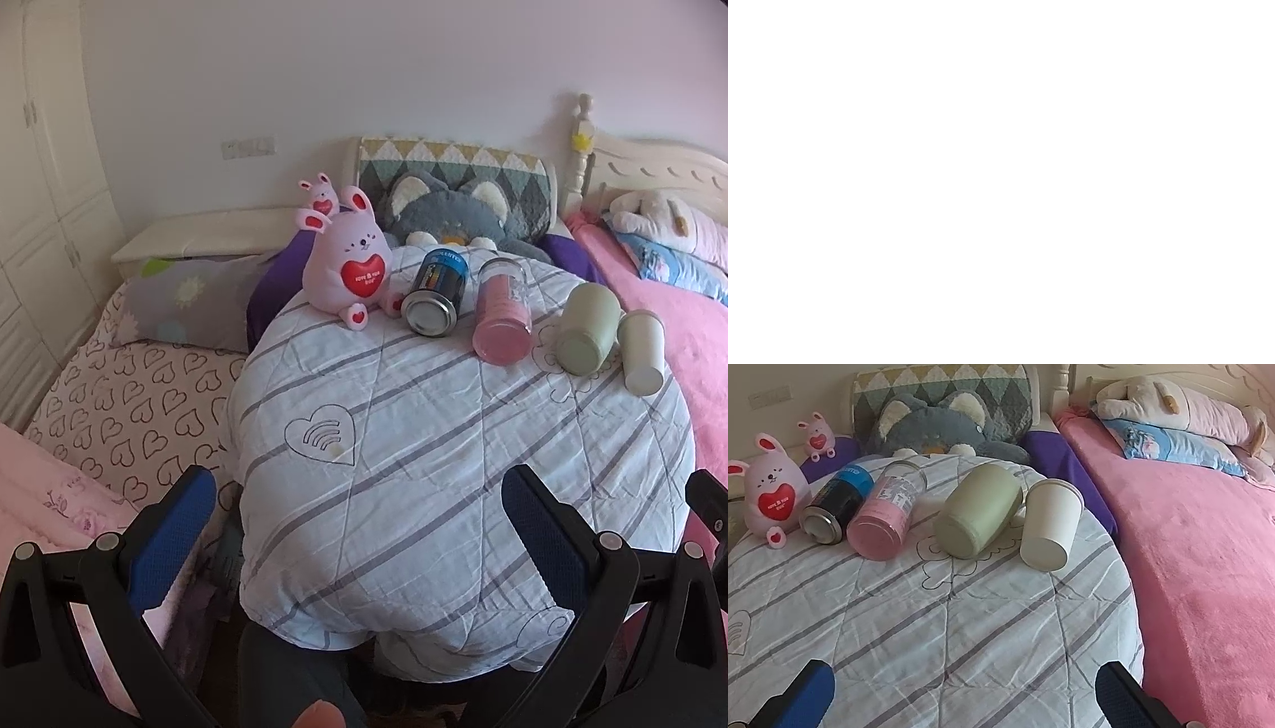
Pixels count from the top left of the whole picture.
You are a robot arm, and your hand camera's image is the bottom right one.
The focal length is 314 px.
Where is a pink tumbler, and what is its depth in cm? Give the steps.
Pixel: (889, 517)
Opposite edges: (861, 507), (910, 525)
Apparent span = √((910 - 861)² + (525 - 507)²) = 52 px
Real span ≈ 6.0 cm
Depth = focal length × real span / apparent span = 314 × 6.0 / 52 = 36.2 cm
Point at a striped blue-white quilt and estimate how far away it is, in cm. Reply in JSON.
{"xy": [918, 634], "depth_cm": 29.0}
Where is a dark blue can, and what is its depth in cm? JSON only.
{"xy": [837, 507], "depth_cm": 36.6}
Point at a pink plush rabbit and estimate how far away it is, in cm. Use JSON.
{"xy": [771, 497], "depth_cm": 36.7}
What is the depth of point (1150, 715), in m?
0.070
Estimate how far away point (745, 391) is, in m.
1.057
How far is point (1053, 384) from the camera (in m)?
1.079
